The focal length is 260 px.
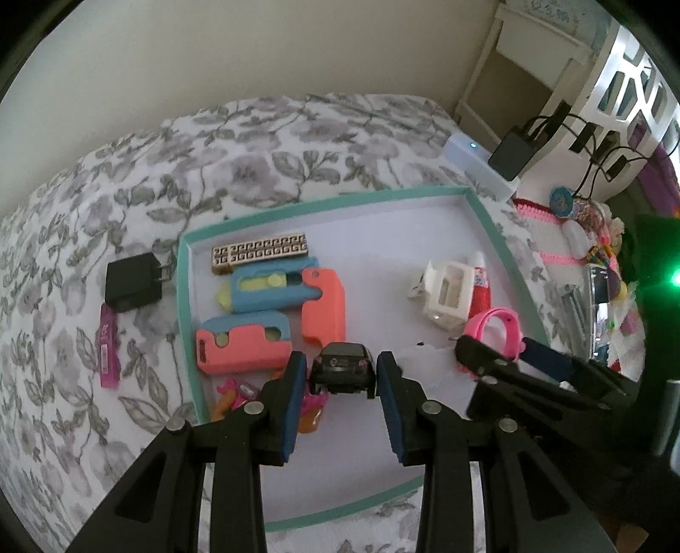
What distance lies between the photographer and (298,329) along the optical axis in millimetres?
188

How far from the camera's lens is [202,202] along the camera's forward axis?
0.232 metres

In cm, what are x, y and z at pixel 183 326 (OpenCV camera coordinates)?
(-11.0, 2.4, 16.1)

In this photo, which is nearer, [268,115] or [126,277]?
[126,277]

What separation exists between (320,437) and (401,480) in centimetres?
7.3

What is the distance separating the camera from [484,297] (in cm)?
20.4

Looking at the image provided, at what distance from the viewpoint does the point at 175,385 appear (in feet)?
0.555

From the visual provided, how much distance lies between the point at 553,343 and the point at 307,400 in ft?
0.899

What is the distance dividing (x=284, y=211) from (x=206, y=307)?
0.102 metres

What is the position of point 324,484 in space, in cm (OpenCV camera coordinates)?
(-1.1, 14.0, 15.3)

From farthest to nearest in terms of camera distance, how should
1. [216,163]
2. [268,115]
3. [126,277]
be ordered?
[268,115] → [216,163] → [126,277]

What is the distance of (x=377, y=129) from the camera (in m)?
0.309

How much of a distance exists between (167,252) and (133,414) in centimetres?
15.3

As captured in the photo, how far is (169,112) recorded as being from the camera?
0.293 meters

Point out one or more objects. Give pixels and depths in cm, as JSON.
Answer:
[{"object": "flowered bedcover", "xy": [254, 141], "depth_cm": 27.6}, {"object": "black charger", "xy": [133, 280], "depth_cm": 17.0}, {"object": "teal-rimmed tray", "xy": [184, 297], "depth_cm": 17.3}, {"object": "black toy car", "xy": [343, 370], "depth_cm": 12.2}]

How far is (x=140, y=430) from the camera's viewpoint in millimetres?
148

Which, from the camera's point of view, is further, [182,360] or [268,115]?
[268,115]

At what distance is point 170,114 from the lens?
0.295 metres
